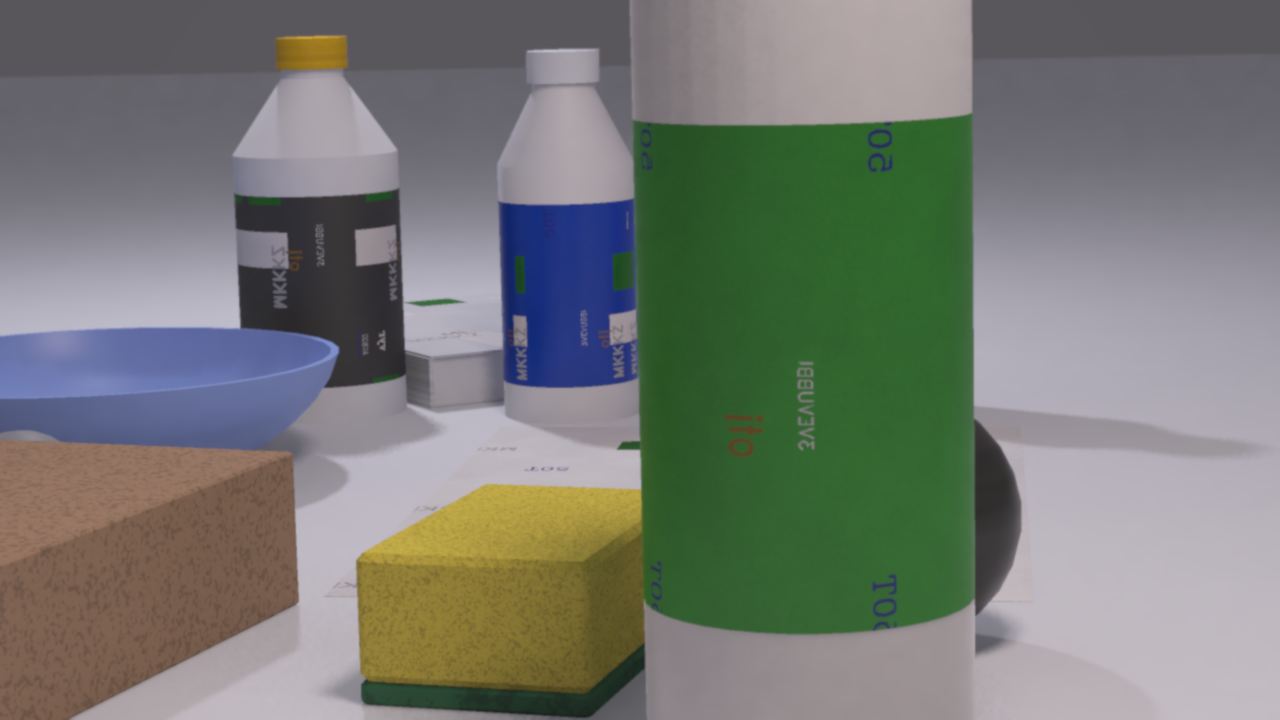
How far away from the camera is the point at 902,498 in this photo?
0.574 meters

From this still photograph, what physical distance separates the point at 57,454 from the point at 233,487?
69 millimetres

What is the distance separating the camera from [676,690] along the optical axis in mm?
592

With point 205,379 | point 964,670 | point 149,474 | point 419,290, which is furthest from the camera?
point 419,290

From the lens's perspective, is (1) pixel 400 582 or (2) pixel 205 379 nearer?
(1) pixel 400 582

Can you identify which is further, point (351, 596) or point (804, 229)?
point (351, 596)

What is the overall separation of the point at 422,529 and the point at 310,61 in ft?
1.470

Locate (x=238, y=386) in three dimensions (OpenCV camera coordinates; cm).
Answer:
(-14.2, 0.9, 93.5)

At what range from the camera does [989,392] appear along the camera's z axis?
1146mm

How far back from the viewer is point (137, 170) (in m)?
2.655

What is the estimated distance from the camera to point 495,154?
2769 millimetres

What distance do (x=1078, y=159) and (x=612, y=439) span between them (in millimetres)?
1530

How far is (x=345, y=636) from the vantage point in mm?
745

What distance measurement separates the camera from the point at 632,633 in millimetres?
688

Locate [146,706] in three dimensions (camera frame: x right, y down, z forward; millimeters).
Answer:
(-126, 89, 677)

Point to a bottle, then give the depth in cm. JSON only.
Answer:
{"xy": [567, 251], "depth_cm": 108.0}

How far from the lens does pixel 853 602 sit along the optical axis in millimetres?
573

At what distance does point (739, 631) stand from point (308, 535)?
0.332 metres
